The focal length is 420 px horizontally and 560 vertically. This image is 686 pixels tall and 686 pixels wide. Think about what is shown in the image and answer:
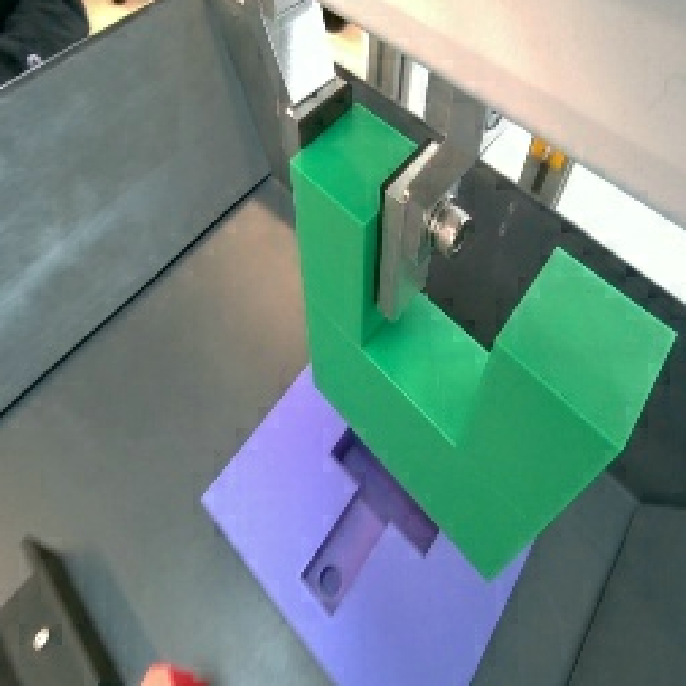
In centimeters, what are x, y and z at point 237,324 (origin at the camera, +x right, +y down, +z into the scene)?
(-12.6, -1.7, 50.4)

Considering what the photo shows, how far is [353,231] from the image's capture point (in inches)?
4.69

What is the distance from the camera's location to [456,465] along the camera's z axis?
140 mm

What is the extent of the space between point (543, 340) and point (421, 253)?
36mm

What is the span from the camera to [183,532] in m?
0.402

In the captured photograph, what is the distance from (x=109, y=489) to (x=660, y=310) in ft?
1.615

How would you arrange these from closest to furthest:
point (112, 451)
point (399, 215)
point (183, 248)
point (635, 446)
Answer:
point (399, 215)
point (635, 446)
point (112, 451)
point (183, 248)

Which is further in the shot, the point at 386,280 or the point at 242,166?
the point at 242,166

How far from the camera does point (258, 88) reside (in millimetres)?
540

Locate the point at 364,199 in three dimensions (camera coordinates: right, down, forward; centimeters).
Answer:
(0.6, -3.0, 11.9)

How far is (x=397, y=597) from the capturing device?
33.1 cm

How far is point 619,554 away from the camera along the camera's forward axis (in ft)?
1.285

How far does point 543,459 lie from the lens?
0.351 ft

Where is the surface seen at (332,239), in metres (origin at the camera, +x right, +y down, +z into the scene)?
(-0.003, -0.024, 0.129)

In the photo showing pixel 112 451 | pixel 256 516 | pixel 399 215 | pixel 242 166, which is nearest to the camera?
pixel 399 215

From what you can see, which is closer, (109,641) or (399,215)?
(399,215)

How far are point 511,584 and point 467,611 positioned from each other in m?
0.040

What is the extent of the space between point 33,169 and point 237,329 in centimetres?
25.8

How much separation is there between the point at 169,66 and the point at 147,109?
5.1 cm

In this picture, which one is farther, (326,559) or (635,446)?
(635,446)

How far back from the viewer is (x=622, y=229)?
47.2 centimetres

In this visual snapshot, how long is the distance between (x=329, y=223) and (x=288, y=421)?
28.4 cm

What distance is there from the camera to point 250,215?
22.82 inches
